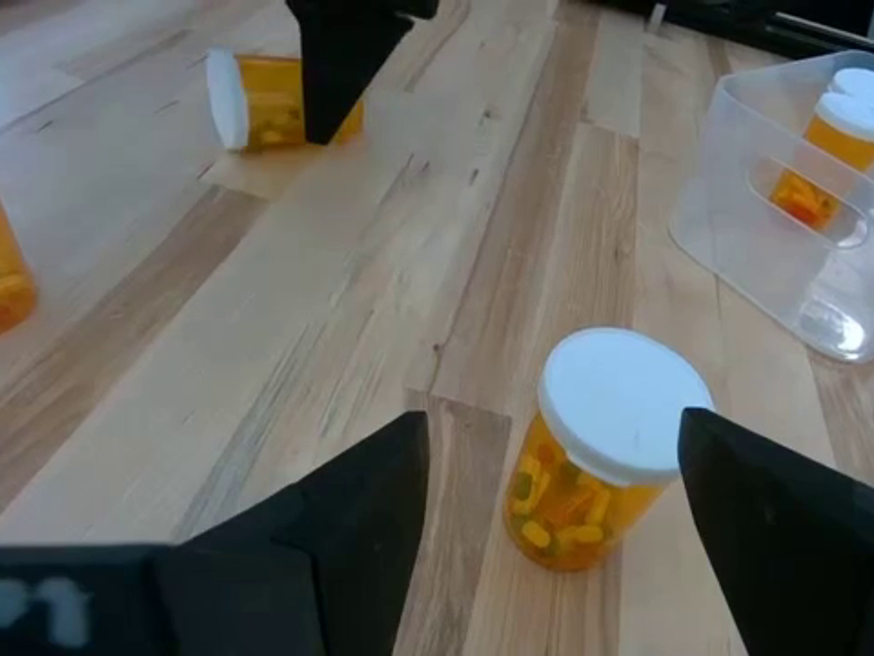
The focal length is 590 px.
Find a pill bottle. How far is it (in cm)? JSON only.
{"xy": [598, 467], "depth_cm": 14.3}
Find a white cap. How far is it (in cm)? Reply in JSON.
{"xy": [618, 383], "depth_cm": 15.6}
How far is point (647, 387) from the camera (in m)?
0.157
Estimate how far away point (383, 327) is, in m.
0.243
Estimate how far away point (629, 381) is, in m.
0.157
